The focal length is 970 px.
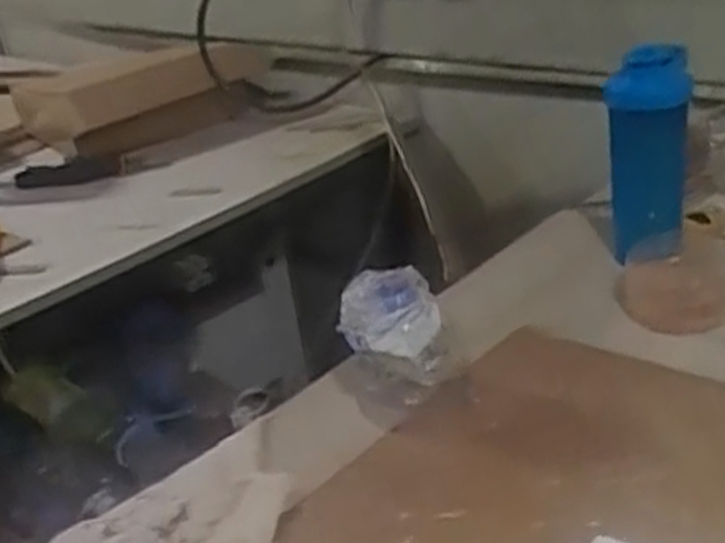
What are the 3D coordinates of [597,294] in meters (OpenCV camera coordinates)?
(0.248, 0.025, 1.004)

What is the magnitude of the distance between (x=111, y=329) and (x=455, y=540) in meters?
0.97

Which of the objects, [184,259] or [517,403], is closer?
[517,403]

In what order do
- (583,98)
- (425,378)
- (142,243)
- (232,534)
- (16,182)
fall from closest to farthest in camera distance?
1. (232,534)
2. (425,378)
3. (142,243)
4. (583,98)
5. (16,182)

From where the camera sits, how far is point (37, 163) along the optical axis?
1.93m

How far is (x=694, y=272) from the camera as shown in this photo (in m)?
0.94

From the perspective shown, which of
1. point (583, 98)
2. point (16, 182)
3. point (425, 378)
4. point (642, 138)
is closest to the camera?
point (425, 378)

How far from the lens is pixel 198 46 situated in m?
2.14

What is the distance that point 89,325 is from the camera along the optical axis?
1.54 m

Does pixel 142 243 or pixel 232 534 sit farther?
pixel 142 243

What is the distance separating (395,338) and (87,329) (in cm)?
84.8

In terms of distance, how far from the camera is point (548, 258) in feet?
3.59

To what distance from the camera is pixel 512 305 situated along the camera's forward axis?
1015 mm

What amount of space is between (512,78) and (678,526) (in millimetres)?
1107

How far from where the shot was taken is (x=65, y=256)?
1.41 metres

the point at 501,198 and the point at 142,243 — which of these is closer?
the point at 142,243

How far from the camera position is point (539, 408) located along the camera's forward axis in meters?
0.82

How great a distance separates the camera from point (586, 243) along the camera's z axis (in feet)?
3.62

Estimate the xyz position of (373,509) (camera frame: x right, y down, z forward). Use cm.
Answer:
(0.9, 18.3, 73.3)

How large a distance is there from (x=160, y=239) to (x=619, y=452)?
88.4 cm

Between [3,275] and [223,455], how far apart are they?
0.73m

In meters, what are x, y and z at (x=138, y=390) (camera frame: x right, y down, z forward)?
(-0.367, 0.200, 1.624)

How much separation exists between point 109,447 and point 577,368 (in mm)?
970
